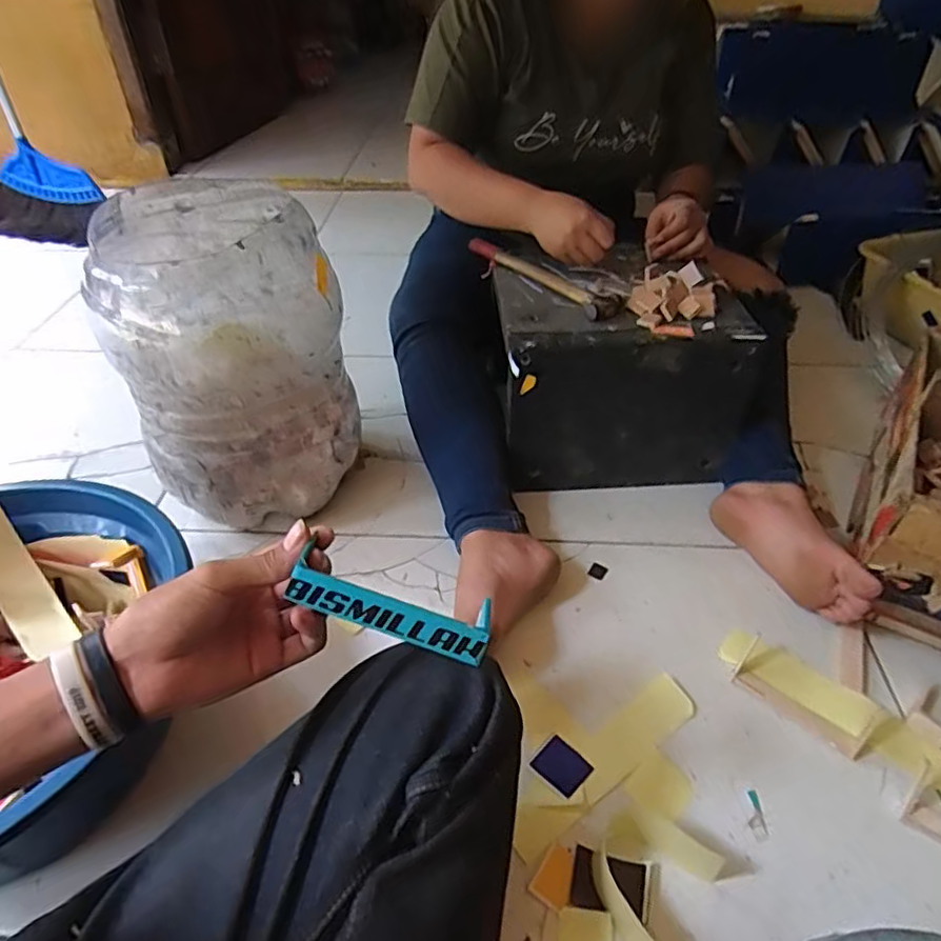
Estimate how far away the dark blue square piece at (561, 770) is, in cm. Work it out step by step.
Opposite edges: (539, 749), (581, 785)
Actual size ~ 4.8 cm
Apparent size = sqrt((581 - 539)**2 + (785 - 749)**2) = 55 px
Focal length ~ 640 px
Depth = focal length * actual size / apparent size = 640 * 4.8 / 55 = 55.9 cm
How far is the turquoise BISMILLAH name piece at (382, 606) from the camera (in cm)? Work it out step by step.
Opposite edges: (293, 566), (490, 639)
Actual size ~ 11.4 cm
Apparent size = sqrt((490 - 293)**2 + (639 - 566)**2) = 210 px
Depth = focal length * actual size / apparent size = 640 * 11.4 / 210 = 34.7 cm
